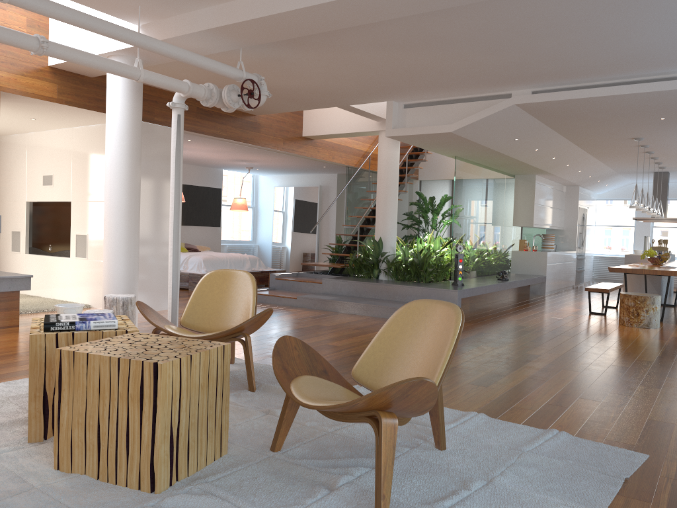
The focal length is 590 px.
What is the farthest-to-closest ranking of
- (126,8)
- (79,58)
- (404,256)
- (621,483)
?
(404,256) → (126,8) → (79,58) → (621,483)

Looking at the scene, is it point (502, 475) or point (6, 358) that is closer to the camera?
point (502, 475)

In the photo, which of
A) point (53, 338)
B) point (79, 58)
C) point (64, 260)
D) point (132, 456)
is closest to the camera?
point (132, 456)

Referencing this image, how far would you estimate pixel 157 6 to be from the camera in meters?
4.69

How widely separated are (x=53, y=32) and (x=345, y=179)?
8017 millimetres

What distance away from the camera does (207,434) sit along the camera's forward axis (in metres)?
2.56

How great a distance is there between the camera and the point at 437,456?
2.78 metres

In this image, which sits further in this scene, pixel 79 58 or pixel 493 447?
pixel 79 58

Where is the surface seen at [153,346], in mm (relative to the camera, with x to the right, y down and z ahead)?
(-812, 405, 2575)

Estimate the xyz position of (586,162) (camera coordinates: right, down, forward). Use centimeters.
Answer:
(448, -166, 1060)

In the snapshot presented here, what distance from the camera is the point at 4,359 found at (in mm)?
4428

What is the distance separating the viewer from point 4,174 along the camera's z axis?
8.47 metres

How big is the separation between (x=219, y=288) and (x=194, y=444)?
2.00 metres

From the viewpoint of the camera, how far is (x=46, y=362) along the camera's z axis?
2.78m

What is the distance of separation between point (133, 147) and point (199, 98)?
86 centimetres

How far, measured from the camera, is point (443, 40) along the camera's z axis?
4972 millimetres

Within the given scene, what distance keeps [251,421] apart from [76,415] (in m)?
0.99

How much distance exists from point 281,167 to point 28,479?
33.4 feet

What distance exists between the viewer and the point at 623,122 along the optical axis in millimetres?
7258

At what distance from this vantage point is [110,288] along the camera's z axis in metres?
5.54

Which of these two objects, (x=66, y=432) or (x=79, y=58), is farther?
(x=79, y=58)

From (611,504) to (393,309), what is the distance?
491 centimetres

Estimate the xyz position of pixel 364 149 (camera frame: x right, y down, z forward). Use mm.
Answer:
(494, -1983, 11094)
